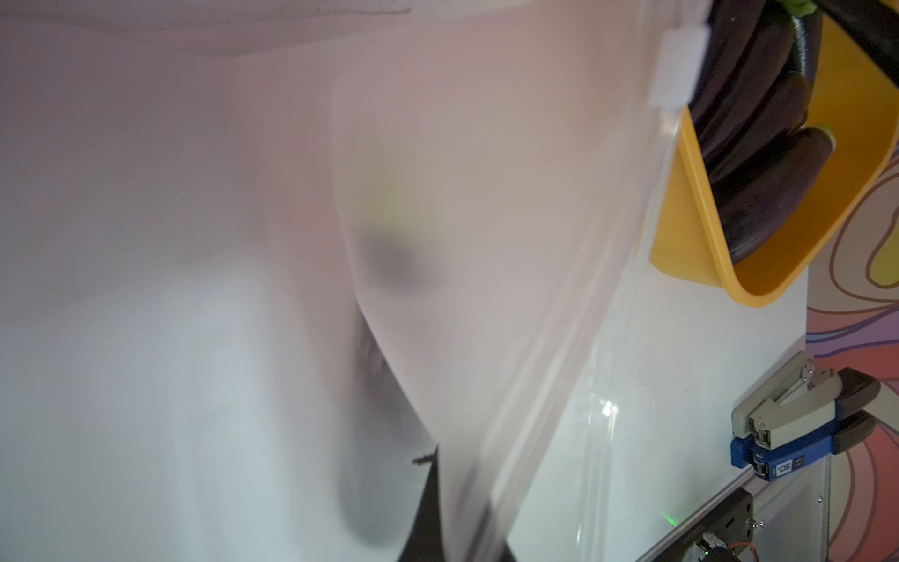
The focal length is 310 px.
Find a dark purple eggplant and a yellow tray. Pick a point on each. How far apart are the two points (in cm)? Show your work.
Dark purple eggplant: at (763, 192), depth ~ 22.3 cm
Yellow tray: at (691, 213), depth ~ 19.9 cm
Offset in the image plane ~ 7.3 cm
Depth offset = 22.3 - 19.9 = 2.4 cm
Distance = sqrt(offset in the image plane**2 + depth offset**2) = sqrt(7.3**2 + 2.4**2) = 7.7 cm
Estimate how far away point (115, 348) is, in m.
0.136
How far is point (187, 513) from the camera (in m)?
0.153
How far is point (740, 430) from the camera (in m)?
0.340
